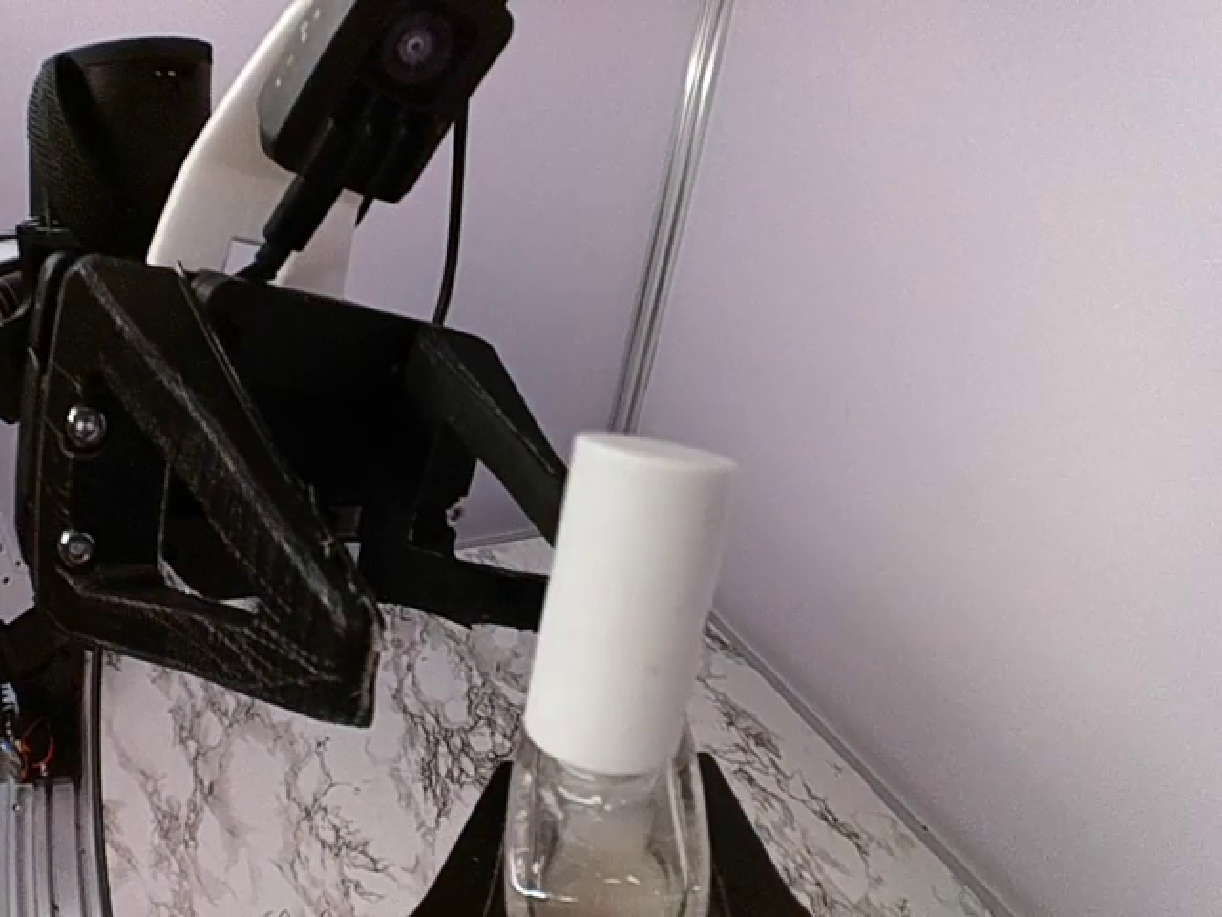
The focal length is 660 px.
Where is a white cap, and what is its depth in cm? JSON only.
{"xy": [646, 501], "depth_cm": 5.4}
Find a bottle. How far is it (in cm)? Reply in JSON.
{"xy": [608, 822], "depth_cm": 5.9}
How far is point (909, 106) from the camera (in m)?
0.54
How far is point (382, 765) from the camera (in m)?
0.53
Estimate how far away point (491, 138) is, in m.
0.67
